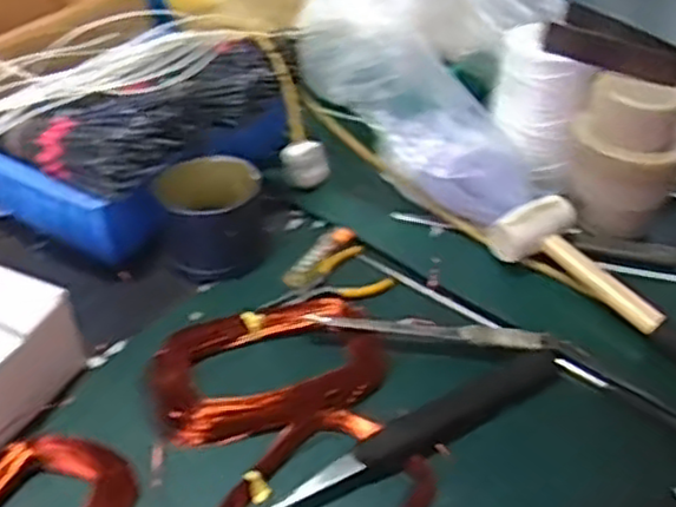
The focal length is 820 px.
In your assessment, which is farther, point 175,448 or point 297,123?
point 297,123

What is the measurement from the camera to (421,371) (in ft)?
2.237

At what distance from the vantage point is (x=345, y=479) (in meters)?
0.600

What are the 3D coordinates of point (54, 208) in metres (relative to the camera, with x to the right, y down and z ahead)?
(-0.263, -0.042, 0.776)

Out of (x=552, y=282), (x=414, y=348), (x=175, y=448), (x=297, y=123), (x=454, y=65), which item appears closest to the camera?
(x=175, y=448)

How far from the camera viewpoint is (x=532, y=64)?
80.2 centimetres

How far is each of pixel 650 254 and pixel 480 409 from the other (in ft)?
0.874

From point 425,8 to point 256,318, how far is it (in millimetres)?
433

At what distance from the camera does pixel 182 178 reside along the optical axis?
82.9 centimetres

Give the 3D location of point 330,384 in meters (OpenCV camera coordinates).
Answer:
(-0.006, 0.107, 0.671)

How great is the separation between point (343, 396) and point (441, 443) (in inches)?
3.51

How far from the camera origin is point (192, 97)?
0.803 metres

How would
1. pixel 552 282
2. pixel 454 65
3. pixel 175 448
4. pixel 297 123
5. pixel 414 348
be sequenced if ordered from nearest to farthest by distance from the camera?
pixel 175 448
pixel 414 348
pixel 552 282
pixel 297 123
pixel 454 65

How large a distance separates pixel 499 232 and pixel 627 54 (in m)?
0.205

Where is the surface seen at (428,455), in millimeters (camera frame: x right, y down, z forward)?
(70, 157, 633)

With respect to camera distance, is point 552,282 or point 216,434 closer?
point 216,434

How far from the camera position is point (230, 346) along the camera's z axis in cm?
69.8

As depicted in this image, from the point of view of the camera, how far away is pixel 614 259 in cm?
79.3

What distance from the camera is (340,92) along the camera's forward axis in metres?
0.813

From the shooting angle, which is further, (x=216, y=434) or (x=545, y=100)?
(x=545, y=100)

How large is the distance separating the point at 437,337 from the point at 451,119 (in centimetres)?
23.7

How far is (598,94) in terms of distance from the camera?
2.541 ft

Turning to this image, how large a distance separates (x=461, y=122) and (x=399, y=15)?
210 millimetres
